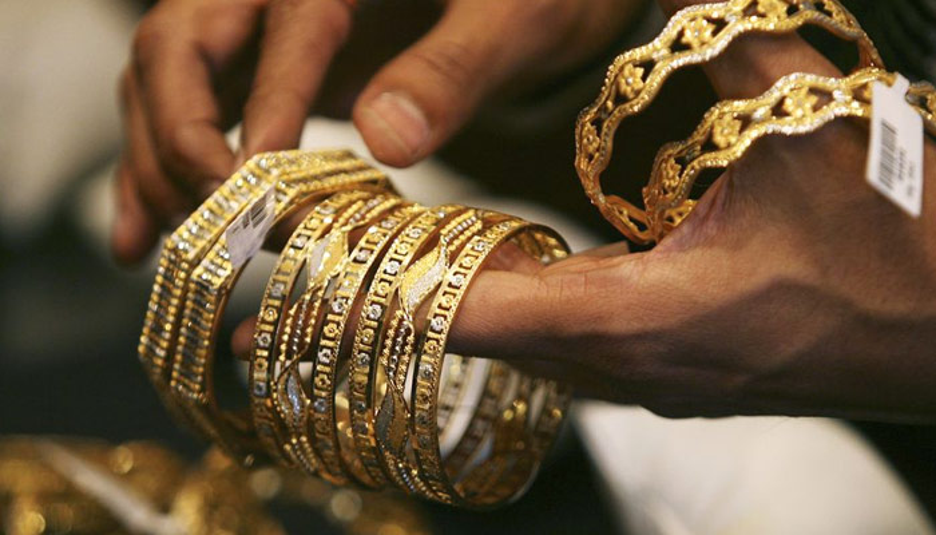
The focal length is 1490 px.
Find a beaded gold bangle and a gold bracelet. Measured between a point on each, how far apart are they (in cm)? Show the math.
Beaded gold bangle: pixel (211, 229), depth ≈ 31.4 cm
Gold bracelet: pixel (219, 284), depth ≈ 30.7 cm
Offset across the image ≈ 1.2 cm
Depth offset = 31.4 - 30.7 = 0.7 cm
Total distance = sqrt(offset across the image^2 + depth offset^2) = sqrt(1.2^2 + 0.7^2) = 1.4 cm
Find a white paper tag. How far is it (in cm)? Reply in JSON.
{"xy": [896, 147], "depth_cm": 25.9}
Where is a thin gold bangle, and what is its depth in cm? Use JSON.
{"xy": [277, 323], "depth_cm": 30.3}
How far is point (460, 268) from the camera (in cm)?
28.9
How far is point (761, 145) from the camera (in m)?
0.267
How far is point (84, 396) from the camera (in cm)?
46.3
